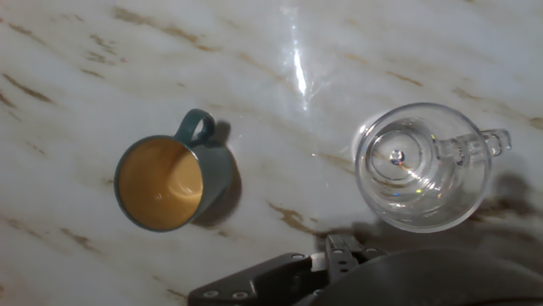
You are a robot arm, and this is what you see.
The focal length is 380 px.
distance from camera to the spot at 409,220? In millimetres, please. It's 294 millimetres away.
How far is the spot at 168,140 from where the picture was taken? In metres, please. 0.336 metres from the camera.
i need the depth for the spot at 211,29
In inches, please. It's about 16.5 inches away.
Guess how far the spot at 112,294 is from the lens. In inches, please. 18.2 inches from the camera.
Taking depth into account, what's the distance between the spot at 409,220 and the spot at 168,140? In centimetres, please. Straight line: 21.0 centimetres.
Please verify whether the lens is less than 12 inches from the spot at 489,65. no
